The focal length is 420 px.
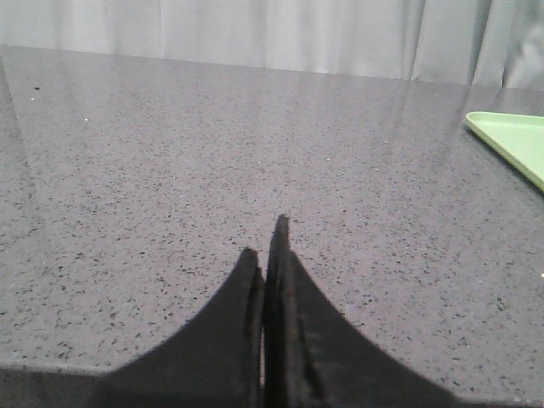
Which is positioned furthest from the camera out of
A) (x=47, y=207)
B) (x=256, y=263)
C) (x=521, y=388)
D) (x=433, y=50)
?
(x=433, y=50)

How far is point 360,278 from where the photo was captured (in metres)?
0.237

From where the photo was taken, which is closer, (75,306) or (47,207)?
(75,306)

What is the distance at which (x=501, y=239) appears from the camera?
286 mm

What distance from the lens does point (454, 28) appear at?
0.701 m

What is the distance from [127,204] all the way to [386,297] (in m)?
0.181

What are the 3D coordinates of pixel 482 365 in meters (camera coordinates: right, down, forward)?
(0.094, 0.081, 0.189)

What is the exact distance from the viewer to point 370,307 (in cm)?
21.7

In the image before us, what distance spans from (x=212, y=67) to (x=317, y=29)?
19.1 centimetres

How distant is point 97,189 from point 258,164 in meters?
0.133

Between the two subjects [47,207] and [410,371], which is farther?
[47,207]

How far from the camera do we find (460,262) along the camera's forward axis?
0.259 m

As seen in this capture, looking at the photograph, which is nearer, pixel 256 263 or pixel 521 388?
pixel 256 263

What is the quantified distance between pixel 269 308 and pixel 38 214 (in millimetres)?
225

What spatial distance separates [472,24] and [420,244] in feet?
1.884

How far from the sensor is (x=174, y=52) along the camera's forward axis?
2.411ft

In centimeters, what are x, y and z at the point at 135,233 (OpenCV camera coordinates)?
(-8.6, 3.0, 26.1)

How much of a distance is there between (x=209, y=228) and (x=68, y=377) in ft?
0.394

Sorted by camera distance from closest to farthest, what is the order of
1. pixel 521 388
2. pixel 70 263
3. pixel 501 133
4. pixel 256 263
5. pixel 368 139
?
pixel 256 263 < pixel 521 388 < pixel 70 263 < pixel 368 139 < pixel 501 133

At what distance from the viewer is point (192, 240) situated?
0.258 meters

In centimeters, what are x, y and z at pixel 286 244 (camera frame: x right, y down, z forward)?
(0.4, 1.7, 11.7)

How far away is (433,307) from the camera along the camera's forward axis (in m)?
0.221

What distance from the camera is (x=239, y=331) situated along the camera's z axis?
2.92 inches
